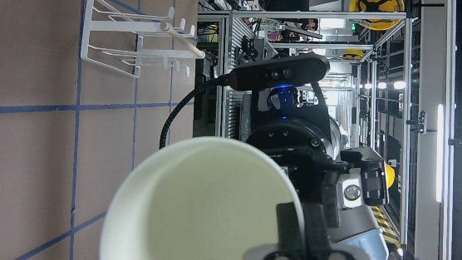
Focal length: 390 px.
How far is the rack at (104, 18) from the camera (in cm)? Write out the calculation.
Physical size ~ 25.3 cm
Edge pixels: (83, 31), (197, 49)
Size in the image = sqrt((197 - 83)**2 + (49 - 31)**2) = 115 px
Depth = focal length * physical size / size in the image = 390 * 25.3 / 115 = 85.8 cm
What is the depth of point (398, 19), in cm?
191.5
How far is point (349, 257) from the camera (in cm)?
11.4
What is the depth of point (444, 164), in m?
1.36
